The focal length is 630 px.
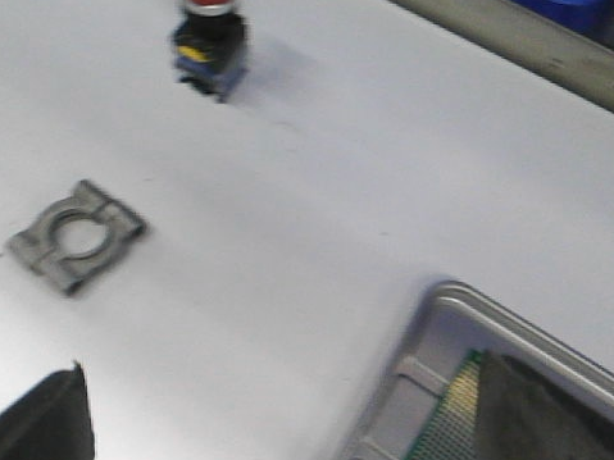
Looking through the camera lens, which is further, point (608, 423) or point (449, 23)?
point (449, 23)

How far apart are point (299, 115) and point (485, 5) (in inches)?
5.09

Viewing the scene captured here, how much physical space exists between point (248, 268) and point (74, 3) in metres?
0.200

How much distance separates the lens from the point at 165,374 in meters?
0.282

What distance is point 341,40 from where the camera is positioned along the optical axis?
390 millimetres

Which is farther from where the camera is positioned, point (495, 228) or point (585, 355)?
point (495, 228)

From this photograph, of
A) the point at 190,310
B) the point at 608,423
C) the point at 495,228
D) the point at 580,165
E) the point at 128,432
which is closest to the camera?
the point at 608,423

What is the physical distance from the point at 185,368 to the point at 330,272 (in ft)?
0.281

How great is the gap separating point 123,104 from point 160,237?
0.085 meters

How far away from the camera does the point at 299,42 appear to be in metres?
0.384

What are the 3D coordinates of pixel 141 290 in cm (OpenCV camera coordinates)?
(-7.9, 2.9, 29.9)

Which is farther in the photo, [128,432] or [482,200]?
[482,200]

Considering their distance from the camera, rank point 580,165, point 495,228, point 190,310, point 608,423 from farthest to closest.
point 580,165
point 495,228
point 190,310
point 608,423

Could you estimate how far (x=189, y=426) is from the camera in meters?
0.273

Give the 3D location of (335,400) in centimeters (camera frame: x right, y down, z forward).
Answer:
(1.3, 7.8, 28.9)

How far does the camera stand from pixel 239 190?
1.088 feet

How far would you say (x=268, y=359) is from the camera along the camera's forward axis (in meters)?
0.292

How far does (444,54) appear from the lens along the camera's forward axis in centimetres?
39.6

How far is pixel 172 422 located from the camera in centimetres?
27.3

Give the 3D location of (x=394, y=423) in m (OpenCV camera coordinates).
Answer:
(0.039, 0.087, 0.285)

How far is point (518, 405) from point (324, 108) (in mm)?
284

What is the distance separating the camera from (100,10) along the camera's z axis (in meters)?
0.374

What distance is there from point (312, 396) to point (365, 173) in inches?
4.97
